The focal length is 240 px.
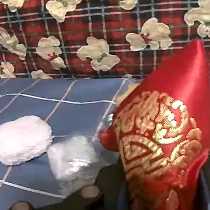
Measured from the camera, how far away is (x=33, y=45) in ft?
1.458

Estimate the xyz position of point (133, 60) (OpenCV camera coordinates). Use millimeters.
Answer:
(51, -80, 416)

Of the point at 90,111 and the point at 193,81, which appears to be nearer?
the point at 193,81

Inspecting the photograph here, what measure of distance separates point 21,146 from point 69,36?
0.235 meters

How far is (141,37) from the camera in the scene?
38.5 cm

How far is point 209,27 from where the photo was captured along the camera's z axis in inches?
13.80

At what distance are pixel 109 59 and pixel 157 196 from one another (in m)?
0.361

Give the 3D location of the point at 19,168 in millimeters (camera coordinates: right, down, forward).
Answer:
(-103, 74, 256)

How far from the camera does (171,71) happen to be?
3.70 inches

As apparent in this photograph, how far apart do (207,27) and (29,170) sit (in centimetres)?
34.6

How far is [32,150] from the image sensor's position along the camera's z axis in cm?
25.3

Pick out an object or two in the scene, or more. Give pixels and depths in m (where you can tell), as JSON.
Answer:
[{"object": "red satin pouch", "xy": [167, 133], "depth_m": 0.086}, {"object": "clear plastic bag", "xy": [74, 164]}]

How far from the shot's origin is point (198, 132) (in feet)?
0.285

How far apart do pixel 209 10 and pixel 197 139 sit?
32.9cm

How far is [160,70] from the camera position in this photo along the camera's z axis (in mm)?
99

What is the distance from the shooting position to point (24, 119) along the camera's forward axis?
0.949 feet

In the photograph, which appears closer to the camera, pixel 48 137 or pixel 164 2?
pixel 48 137
